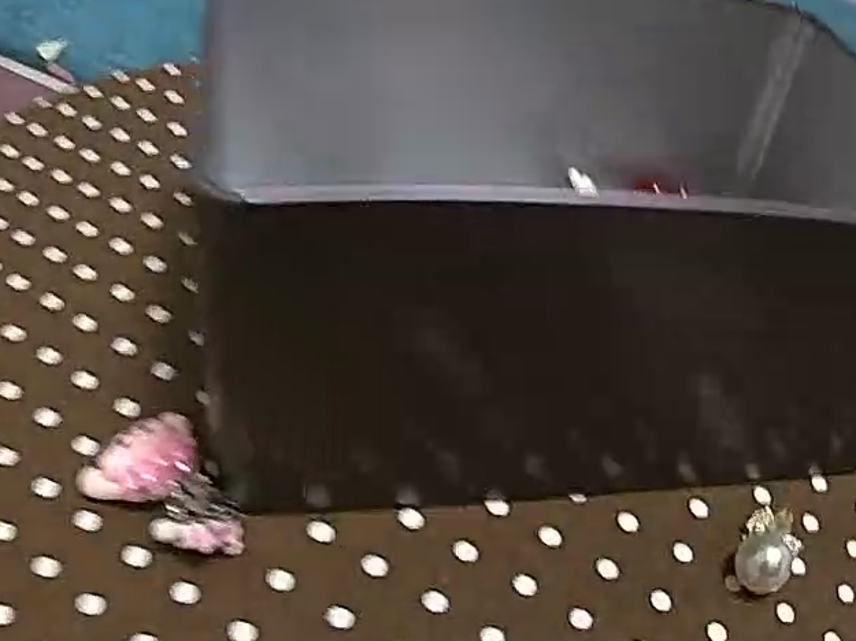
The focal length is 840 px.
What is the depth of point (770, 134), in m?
0.18
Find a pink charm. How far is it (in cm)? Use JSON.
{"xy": [147, 462], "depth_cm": 14.7}
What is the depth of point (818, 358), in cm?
13.0
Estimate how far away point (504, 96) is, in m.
0.18
